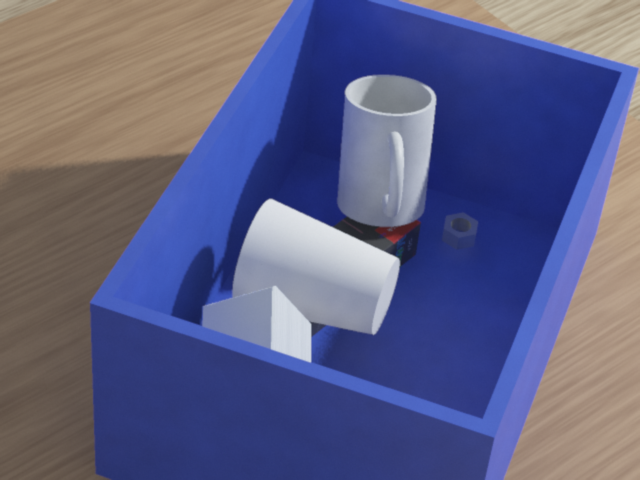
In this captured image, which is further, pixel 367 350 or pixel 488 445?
pixel 367 350

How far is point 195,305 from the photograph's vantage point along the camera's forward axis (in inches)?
48.52

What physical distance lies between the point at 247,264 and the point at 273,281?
0.021m

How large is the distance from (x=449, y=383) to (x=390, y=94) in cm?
22.7

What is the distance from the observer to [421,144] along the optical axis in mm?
1256

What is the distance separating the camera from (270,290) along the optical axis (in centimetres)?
108.9

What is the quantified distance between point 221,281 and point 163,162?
0.153 metres

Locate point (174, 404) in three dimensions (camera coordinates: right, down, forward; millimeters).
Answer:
(-92, 104, 1076)

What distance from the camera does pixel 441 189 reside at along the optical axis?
138.1 centimetres

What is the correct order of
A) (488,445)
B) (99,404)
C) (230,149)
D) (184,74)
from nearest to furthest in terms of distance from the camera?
(488,445) → (99,404) → (230,149) → (184,74)

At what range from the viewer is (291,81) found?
1302 millimetres

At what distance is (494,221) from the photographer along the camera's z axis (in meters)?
1.363

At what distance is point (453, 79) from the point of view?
130.3 cm

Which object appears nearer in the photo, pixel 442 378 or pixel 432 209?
pixel 442 378

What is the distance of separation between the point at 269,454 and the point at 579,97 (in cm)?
38.6

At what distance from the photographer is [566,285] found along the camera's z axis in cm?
120.0

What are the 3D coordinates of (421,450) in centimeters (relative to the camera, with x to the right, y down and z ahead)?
(6.1, 12.6, 101.8)

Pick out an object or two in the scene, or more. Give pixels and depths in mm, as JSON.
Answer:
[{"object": "cup", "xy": [316, 269], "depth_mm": 1166}, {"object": "nut", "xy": [461, 225], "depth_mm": 1349}]
